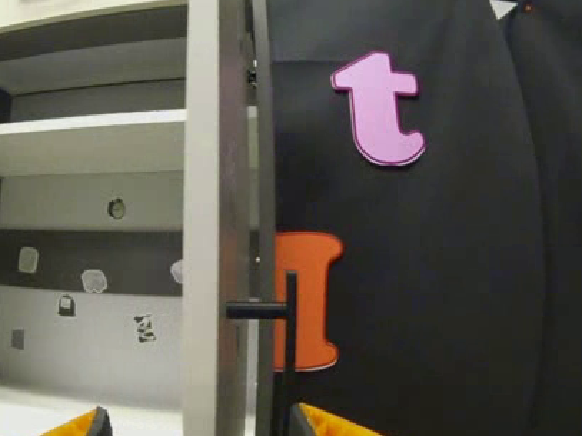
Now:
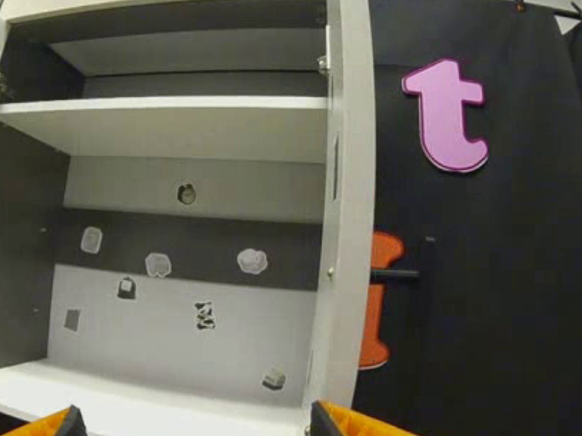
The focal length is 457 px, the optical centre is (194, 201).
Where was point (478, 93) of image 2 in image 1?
[411, 84]
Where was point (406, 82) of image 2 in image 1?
[335, 78]
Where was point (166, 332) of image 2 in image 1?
[108, 346]
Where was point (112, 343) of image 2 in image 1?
[57, 360]
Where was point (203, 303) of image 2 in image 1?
[142, 316]
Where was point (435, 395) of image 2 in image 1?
[390, 390]
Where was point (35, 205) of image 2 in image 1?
out of view
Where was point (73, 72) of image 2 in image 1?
out of view
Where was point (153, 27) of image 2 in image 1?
[65, 45]
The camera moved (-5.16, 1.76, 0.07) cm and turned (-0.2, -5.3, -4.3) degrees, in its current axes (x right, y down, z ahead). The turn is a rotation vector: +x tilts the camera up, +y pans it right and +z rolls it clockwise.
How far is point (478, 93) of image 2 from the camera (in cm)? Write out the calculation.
In image 1: (411, 84)
Lens distortion: too large to triangulate
Estimated depth ≈ 88.0 cm
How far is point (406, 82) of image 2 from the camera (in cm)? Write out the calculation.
In image 1: (335, 78)
Lens distortion: too large to triangulate
Estimated depth ≈ 93.3 cm
